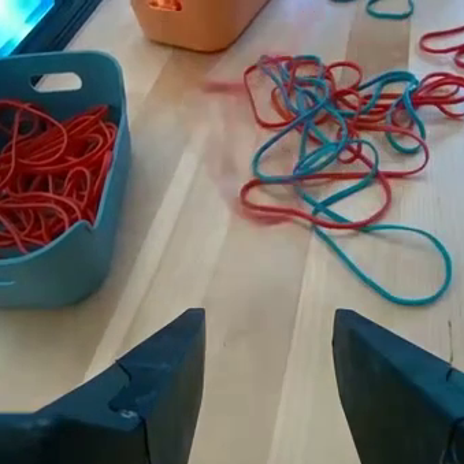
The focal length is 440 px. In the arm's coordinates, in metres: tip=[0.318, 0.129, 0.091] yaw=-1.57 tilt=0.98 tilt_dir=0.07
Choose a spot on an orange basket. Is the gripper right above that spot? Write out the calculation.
Orange basket: pixel (195, 25)
Going straight down, the gripper lands at: (280, 433)
Error right in the picture ≈ -0.046 m
Error up in the picture ≈ 0.291 m
Picture right, in the arm's axes = (cos(yaw), sin(yaw)) = (cos(-1.57), sin(-1.57)) = (0.001, -1.000)
Picture up, in the arm's axes = (-sin(yaw), cos(yaw)) = (1.000, 0.001)
Move = error right * picture right + error up * picture up = -0.046 * (0.001, -1.000) + 0.291 * (1.000, 0.001) = (0.291, 0.046) m
Goal = tip + move = (0.318, 0.129) + (0.291, 0.046) = (0.609, 0.175) m
Length of the move = sqrt(0.291^2 + 0.046^2) = 0.295 m
Lined up (within 0.02 m)? 0.295 >= 0.02, so no
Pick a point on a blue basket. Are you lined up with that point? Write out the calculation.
Blue basket: pixel (45, 279)
Going straight down, the gripper lands at: (280, 433)
Error right in the picture ≈ -0.104 m
Error up in the picture ≈ 0.061 m
Picture right, in the arm's axes = (cos(yaw), sin(yaw)) = (cos(-1.57), sin(-1.57)) = (0.001, -1.000)
Picture up, in the arm's axes = (-sin(yaw), cos(yaw)) = (1.000, 0.001)
Move = error right * picture right + error up * picture up = -0.104 * (0.001, -1.000) + 0.061 * (1.000, 0.001) = (0.061, 0.104) m
Goal = tip + move = (0.318, 0.129) + (0.061, 0.104) = (0.379, 0.233) m
Length of the move = sqrt(0.061^2 + 0.104^2) = 0.121 m
Lined up (within 0.02 m)? 0.121 >= 0.02, so no
